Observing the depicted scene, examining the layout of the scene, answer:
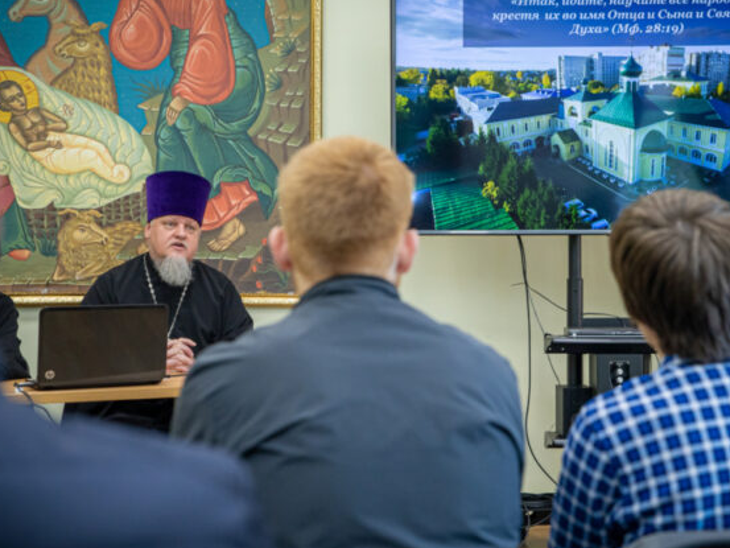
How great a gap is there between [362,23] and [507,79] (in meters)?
0.94

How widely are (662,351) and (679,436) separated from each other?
195 mm

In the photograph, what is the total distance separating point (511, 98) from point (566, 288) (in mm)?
907

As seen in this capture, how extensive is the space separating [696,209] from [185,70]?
3.12m

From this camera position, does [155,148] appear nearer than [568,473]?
No

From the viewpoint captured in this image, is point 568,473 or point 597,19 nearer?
point 568,473

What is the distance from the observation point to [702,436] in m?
1.22

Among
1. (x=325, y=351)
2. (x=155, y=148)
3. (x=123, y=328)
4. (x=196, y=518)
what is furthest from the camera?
(x=155, y=148)

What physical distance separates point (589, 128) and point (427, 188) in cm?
70

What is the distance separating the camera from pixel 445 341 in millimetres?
1227

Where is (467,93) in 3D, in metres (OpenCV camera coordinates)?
(0.42, -0.74, 3.49)

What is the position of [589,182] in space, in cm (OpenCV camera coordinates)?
(91, -37, 346)

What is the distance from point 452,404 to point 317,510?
0.74ft

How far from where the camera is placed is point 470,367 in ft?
3.99

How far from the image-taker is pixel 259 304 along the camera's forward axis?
4081 mm

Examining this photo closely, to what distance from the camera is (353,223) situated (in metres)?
1.35

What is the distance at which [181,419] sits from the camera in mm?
1240

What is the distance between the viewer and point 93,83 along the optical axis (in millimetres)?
4080

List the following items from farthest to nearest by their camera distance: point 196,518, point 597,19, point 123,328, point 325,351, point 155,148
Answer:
point 155,148 → point 597,19 → point 123,328 → point 325,351 → point 196,518

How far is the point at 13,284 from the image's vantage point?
13.5ft

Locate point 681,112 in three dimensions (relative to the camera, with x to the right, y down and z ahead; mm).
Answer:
(1279, -651, 3413)

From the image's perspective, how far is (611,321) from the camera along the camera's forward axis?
11.2ft

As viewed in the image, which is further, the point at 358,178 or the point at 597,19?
the point at 597,19
